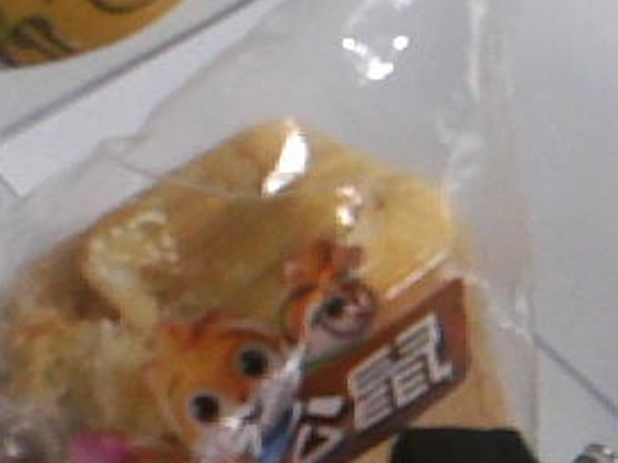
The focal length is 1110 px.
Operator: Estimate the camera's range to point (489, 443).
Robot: About 111 millimeters
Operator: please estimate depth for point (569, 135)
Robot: About 403 millimeters
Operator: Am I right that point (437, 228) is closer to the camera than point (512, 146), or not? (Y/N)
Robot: Y
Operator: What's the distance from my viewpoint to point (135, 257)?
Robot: About 124 millimeters
